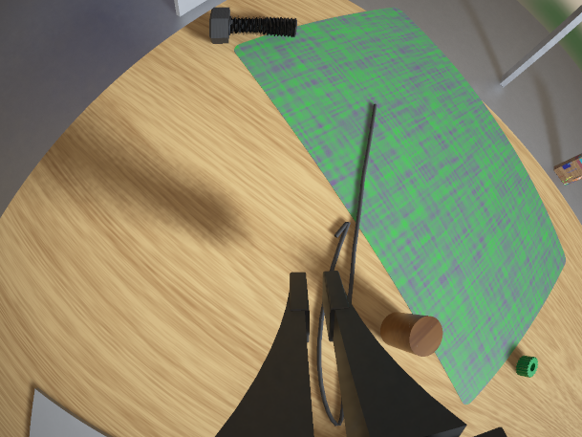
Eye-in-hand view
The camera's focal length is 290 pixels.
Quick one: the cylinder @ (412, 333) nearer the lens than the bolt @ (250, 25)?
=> yes
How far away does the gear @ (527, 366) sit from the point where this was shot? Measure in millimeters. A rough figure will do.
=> 193 mm
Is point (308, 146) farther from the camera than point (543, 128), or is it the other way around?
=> point (543, 128)
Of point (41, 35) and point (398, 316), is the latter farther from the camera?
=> no
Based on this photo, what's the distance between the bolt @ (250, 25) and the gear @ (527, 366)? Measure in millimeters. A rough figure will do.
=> 416 mm
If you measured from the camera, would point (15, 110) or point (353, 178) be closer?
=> point (353, 178)
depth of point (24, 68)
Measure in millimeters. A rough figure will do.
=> 1014 mm
